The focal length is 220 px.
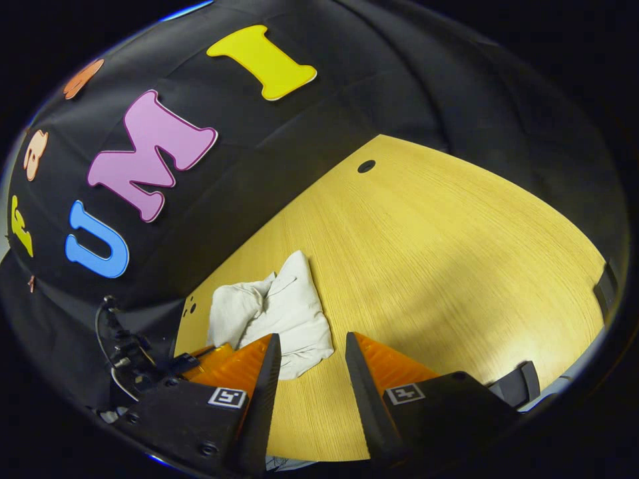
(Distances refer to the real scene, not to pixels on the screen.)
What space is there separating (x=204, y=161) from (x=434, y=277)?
0.570m

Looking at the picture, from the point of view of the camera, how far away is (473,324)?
0.174 meters

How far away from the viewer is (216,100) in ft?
1.173

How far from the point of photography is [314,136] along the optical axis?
21.26 inches

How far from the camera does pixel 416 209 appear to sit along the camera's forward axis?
34.3 cm

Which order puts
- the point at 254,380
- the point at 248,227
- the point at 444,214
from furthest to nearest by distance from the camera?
the point at 248,227 → the point at 444,214 → the point at 254,380

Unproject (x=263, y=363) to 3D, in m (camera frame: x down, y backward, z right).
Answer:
(0.080, -0.099, -0.031)

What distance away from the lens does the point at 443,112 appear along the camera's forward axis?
444 mm

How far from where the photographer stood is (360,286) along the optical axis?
31.1 cm

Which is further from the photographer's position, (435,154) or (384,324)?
(435,154)

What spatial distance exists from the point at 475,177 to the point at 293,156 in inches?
18.38

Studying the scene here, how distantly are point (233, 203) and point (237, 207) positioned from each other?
0.021 m

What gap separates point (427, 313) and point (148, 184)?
67.6 centimetres

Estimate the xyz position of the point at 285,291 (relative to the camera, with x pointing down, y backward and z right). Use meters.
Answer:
(0.100, -0.352, -0.057)

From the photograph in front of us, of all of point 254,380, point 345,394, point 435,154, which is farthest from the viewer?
point 435,154

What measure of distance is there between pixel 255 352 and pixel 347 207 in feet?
1.329

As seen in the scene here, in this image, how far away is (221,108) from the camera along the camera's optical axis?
0.380m

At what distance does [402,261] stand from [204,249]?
24.93 inches

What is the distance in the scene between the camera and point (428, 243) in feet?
0.941

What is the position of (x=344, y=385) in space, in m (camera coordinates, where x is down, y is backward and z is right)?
(0.207, -0.209, 0.035)

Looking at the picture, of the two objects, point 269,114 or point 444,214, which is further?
point 269,114

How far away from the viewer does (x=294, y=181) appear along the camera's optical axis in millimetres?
627

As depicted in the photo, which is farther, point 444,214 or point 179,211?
point 179,211
